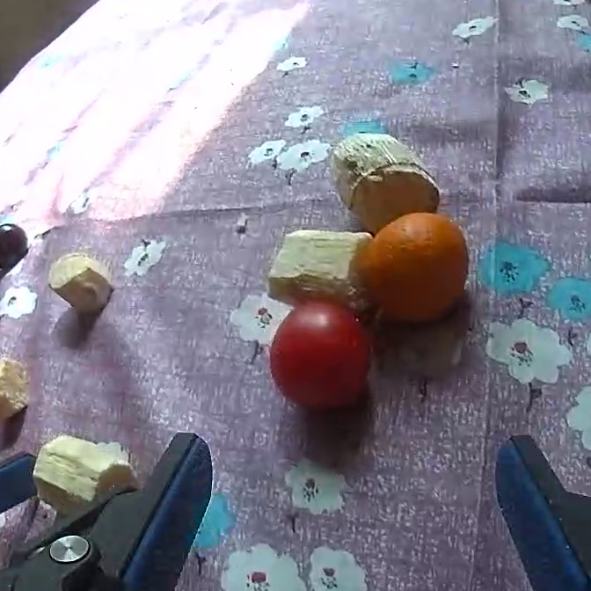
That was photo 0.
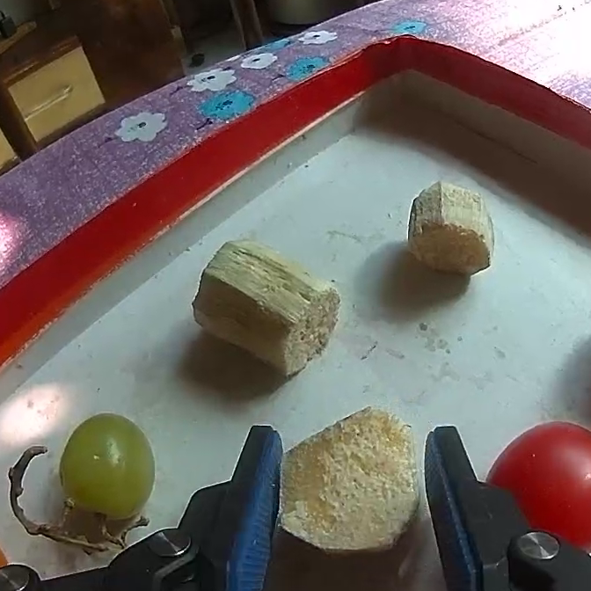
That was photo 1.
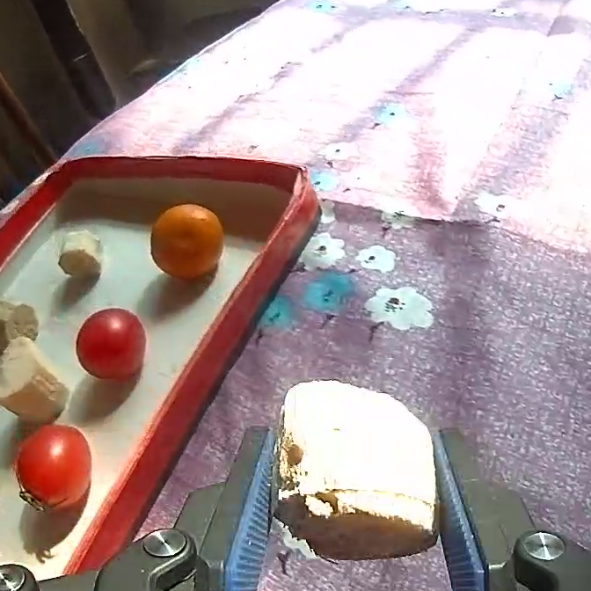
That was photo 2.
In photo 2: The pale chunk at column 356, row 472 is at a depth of 3.9 in.
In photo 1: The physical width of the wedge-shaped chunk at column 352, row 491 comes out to 1.1 in.
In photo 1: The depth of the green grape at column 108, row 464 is 4.6 in.
